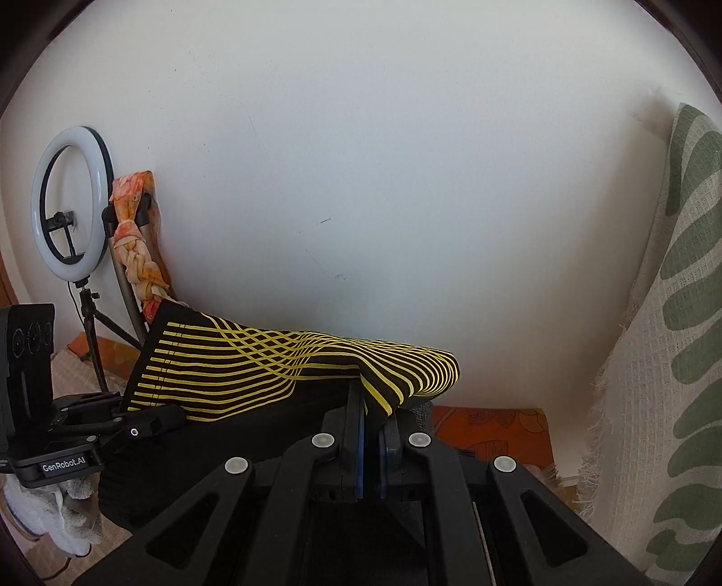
The range from the camera to the spot at pixel (559,192) is 7 inches.
The spot at pixel (173,112) lies at a distance from the spot at pixel (559,192) of about 14 inches.
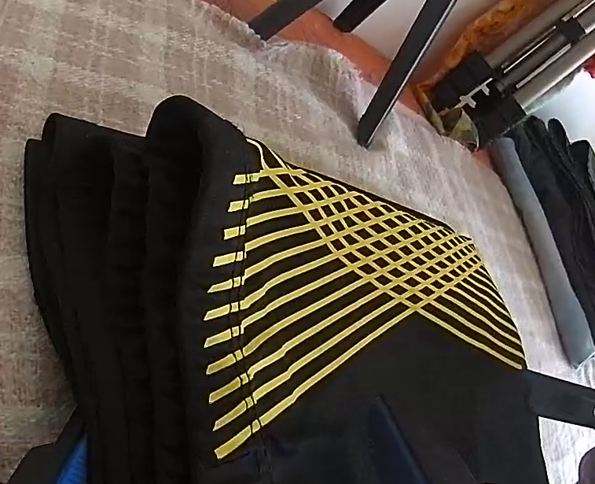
The range from the camera to the spot at pixel (497,4) is 15 inches.
The spot at pixel (93,401) lies at a distance from the spot at pixel (527,259) of about 17 inches.
